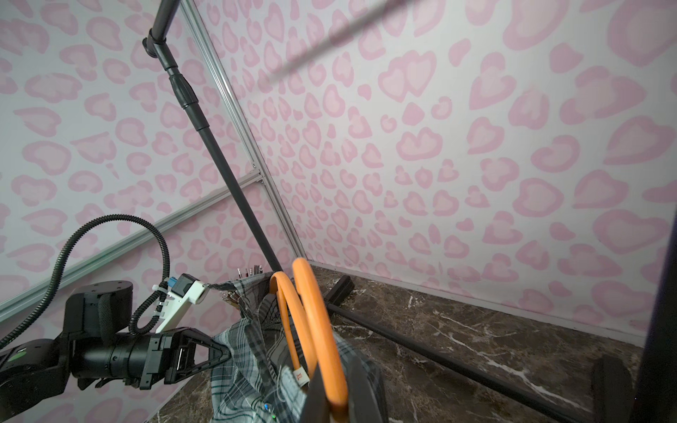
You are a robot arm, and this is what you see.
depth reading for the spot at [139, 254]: 25.9 inches
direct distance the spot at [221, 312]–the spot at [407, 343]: 24.9 inches
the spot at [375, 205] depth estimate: 26.0 inches
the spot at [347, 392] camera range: 2.6 inches
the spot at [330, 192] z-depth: 29.5 inches
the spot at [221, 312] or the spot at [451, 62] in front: the spot at [451, 62]
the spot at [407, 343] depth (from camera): 20.0 inches
